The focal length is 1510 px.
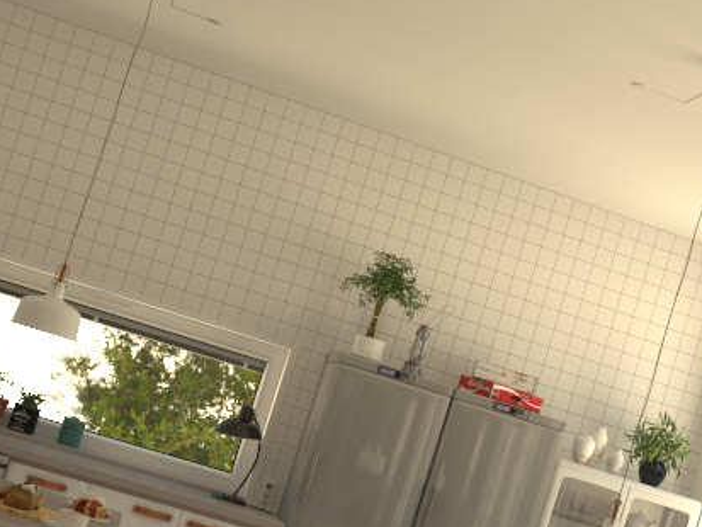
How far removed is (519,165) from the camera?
7.37 m

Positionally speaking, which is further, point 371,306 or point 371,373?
point 371,306

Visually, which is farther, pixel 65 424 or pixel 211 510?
pixel 65 424

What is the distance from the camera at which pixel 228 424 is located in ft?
23.6

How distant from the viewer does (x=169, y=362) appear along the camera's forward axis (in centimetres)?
760

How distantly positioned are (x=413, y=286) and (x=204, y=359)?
4.07ft

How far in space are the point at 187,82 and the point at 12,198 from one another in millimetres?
1002

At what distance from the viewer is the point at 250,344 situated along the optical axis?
7.62 metres

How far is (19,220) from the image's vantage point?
24.2 ft

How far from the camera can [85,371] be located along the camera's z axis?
7.55m

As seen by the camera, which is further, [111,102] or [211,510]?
[111,102]

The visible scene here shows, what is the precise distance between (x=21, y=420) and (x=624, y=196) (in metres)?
3.09

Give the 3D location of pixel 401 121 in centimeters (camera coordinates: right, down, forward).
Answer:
(25, -67, 725)

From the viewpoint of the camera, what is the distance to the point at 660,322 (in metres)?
7.76

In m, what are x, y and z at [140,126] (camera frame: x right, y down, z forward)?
(-1.01, -0.66, 7.49)

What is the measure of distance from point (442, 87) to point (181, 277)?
184 cm

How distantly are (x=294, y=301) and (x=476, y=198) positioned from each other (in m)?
1.07

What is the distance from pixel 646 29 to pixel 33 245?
12.0ft

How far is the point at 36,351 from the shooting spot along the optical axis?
753 centimetres

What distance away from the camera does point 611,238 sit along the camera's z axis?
7754 mm

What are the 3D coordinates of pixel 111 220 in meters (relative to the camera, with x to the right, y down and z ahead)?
(-1.15, -0.20, 7.44)
